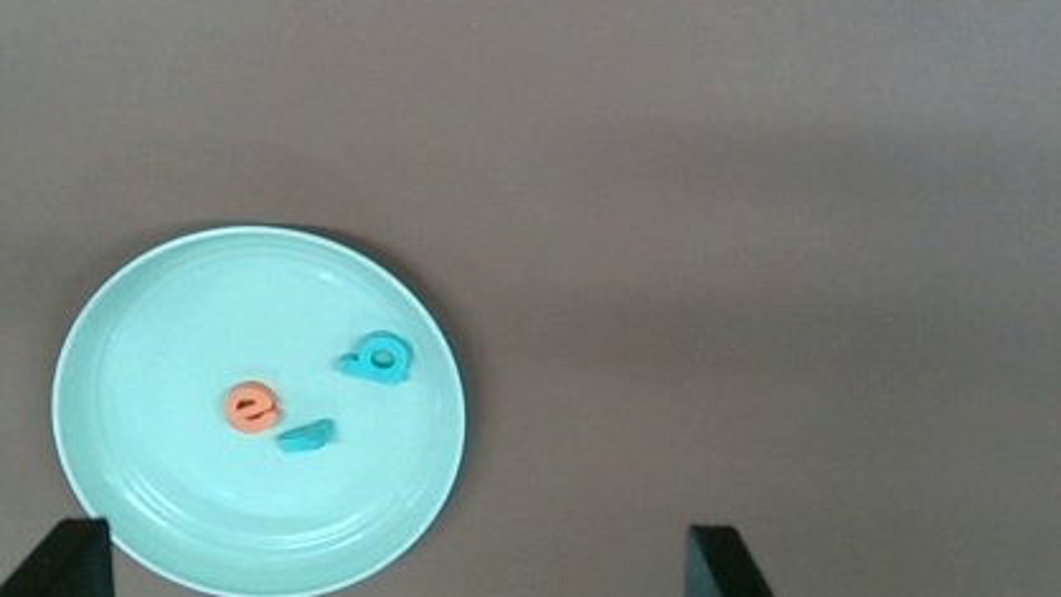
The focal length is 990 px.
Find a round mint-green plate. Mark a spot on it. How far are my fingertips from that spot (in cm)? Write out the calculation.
Where the fingertips would meet: pixel (408, 547), depth ≈ 16.4 cm
Round mint-green plate: pixel (239, 516), depth ≈ 50.7 cm
Ahead = object depth - fingertip depth = 50.7 - 16.4 = 34.3 cm
Right of the fingertips ≈ -11.0 cm
Down from the fingertips ≈ 11.0 cm
Total distance = √(ahead² + right² + down²) = √(34.3² + (-11.0)² + 11.0²) = 37.7 cm
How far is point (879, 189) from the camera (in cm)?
47.7
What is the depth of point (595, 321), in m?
0.491
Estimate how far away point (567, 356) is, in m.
0.495
